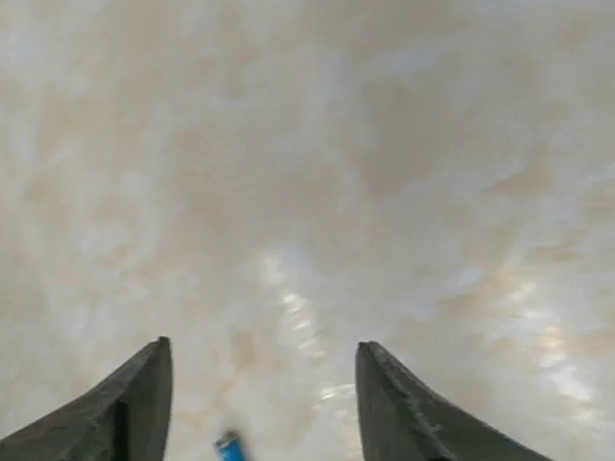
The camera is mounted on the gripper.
Query: If you measured from the camera, how much farther would the spot at pixel [258, 315] be than the spot at pixel [388, 205] in millimetres?
Result: 36mm
Query: Find the distance between the spot at pixel [408, 316] and the camera. Answer in millimetres.
Result: 247mm
Query: Can you tell if the spot at pixel [612, 55] is closer to the camera than the spot at pixel [461, 361]? True or false?
Result: true
